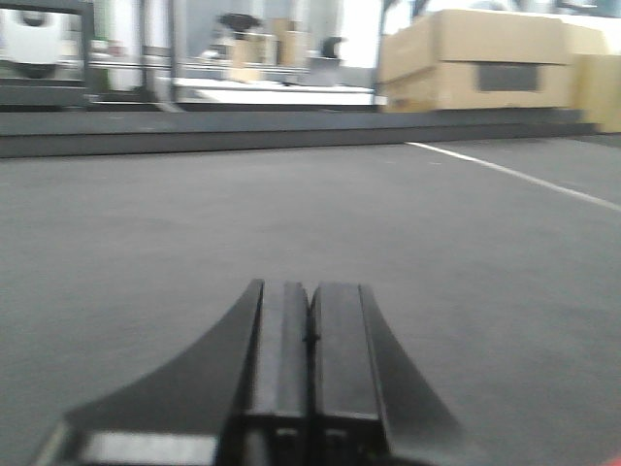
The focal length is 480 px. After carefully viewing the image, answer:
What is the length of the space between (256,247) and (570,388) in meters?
0.325

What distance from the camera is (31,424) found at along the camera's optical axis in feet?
0.897

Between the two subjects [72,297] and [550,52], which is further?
[550,52]

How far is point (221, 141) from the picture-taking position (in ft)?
3.337

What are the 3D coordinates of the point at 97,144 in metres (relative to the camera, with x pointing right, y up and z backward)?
(-0.389, 0.127, -0.920)

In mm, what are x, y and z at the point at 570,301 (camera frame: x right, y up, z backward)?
(258, -87, -462)

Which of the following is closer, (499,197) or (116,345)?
(116,345)

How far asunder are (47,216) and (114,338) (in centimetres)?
30.4

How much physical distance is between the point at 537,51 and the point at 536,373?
1223mm

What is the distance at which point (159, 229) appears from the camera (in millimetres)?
576

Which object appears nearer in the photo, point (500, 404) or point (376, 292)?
point (500, 404)

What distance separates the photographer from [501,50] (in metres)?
1.271

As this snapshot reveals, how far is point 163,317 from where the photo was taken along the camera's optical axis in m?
0.389

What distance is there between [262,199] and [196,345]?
0.620 meters

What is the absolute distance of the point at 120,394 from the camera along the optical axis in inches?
3.16

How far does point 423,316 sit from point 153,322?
229 millimetres

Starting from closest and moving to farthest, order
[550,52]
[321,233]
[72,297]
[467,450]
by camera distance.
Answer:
[467,450], [72,297], [321,233], [550,52]

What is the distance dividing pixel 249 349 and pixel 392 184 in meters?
0.767

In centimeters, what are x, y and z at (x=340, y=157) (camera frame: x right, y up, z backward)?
(8.5, 11.3, -102.5)

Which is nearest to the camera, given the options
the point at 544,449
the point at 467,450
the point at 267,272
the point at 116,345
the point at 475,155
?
the point at 467,450

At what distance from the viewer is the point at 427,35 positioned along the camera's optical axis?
1206 millimetres

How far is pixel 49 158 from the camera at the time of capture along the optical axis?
88.1 cm

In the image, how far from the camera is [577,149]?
50.07 inches
